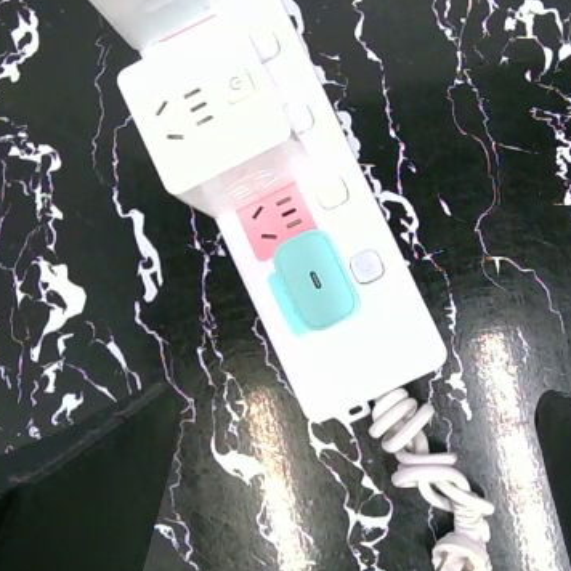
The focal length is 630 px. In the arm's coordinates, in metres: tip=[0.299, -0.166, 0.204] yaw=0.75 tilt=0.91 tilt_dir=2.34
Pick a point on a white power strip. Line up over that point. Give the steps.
White power strip: pixel (238, 124)
Spot straight below the gripper: (371, 379)
Offset right in the image ≈ -0.055 m
Offset up in the image ≈ 0.106 m
Image right, in the arm's axes = (cos(yaw), sin(yaw)) = (cos(0.75), sin(0.75)) = (0.732, 0.682)
Image up, in the arm's axes = (-sin(yaw), cos(yaw)) = (-0.682, 0.732)
Move = offset right × image right + offset up × image up = -0.055 × (0.732, 0.682) + 0.106 × (-0.682, 0.732) = (-0.113, 0.040) m
Target = tip + move = (0.299, -0.166) + (-0.113, 0.040) = (0.186, -0.126) m
Distance to move = √((-0.113)² + 0.040²) = 0.120 m
Lined up already (within 0.02 m)? 0.120 ≥ 0.02, so no
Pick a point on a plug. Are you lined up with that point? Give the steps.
Plug: pixel (462, 562)
Spot straight below the gripper: (371, 379)
Offset right in the image ≈ 0.046 m
Offset up in the image ≈ -0.092 m
Image right, in the arm's axes = (cos(yaw), sin(yaw)) = (cos(0.75), sin(0.75)) = (0.732, 0.682)
Image up, in the arm's axes = (-sin(yaw), cos(yaw)) = (-0.682, 0.732)
Move = offset right × image right + offset up × image up = 0.046 × (0.732, 0.682) + (-0.092) × (-0.682, 0.732) = (0.096, -0.036) m
Target = tip + move = (0.299, -0.166) + (0.096, -0.036) = (0.395, -0.202) m
Distance to move = √(0.096² + (-0.036)²) = 0.103 m
Lined up (within 0.02 m)? 0.103 ≥ 0.02, so no
